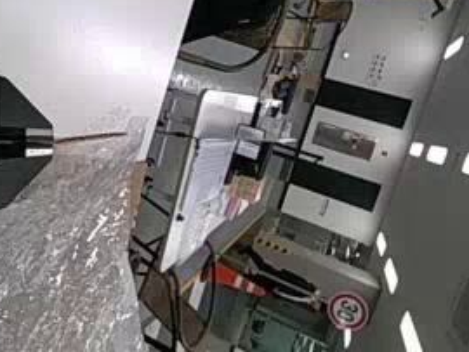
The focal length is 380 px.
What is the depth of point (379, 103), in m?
8.760
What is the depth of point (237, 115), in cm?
141.3
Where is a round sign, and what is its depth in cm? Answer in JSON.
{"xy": [348, 304], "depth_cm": 447.8}
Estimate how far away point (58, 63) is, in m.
0.389
